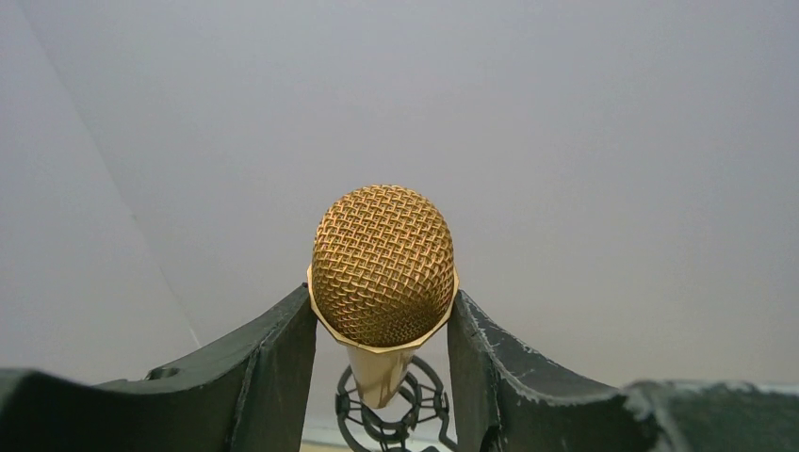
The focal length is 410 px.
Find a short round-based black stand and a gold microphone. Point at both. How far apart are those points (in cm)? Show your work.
Short round-based black stand: pixel (425, 397), depth ≈ 35.2 cm
Gold microphone: pixel (381, 270), depth ≈ 11.3 cm
Offset in the image plane ≈ 13.8 cm
Depth offset = 35.2 - 11.3 = 23.9 cm
Distance = √(offset in the image plane² + depth offset²) = √(13.8² + 23.9²) = 27.6 cm
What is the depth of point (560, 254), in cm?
37.7
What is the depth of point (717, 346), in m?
0.41
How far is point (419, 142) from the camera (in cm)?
33.1
